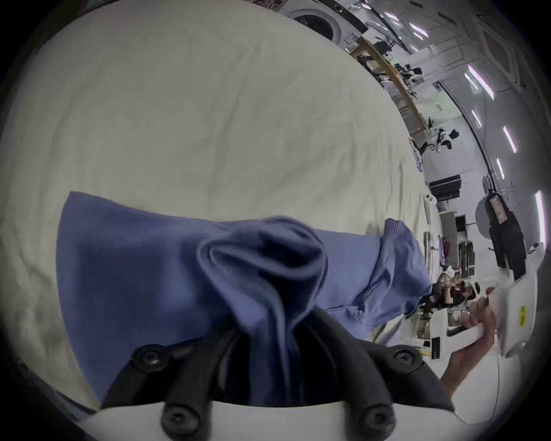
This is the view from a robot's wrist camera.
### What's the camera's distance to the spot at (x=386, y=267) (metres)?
Approximately 0.144 metres.

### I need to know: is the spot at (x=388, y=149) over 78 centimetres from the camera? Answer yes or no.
No.

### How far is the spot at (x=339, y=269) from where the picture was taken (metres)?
Approximately 0.127 metres.

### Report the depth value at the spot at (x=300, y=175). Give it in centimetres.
Approximately 15.2 centimetres.

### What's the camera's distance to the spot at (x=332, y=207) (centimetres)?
Approximately 16.8 centimetres.

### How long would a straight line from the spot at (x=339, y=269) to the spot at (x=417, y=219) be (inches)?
Approximately 16.8 inches.

